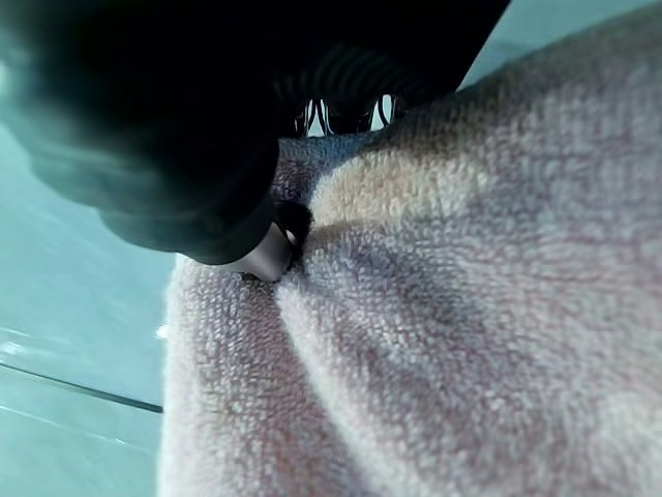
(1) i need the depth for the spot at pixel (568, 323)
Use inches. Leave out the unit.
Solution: 3.5
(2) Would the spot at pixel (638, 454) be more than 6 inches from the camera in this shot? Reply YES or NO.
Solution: NO
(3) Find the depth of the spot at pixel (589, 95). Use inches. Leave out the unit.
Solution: 3.3
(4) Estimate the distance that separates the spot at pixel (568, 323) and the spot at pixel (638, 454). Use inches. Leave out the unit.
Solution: 1.3
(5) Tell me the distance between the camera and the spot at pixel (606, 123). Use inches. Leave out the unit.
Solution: 3.3
